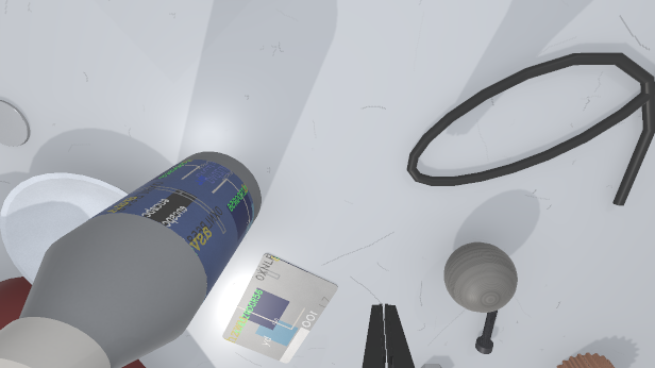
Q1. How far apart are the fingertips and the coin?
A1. about 0.226 m

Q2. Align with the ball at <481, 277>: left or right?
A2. right

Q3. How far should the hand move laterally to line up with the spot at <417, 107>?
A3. right: 0.018 m

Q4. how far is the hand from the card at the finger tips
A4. about 0.112 m

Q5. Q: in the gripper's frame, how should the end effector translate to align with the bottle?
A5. left: 0.084 m, then up: 0.039 m

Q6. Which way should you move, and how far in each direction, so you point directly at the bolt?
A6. right: 0.076 m, then down: 0.077 m

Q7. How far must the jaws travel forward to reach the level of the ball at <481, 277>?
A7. about 0.032 m

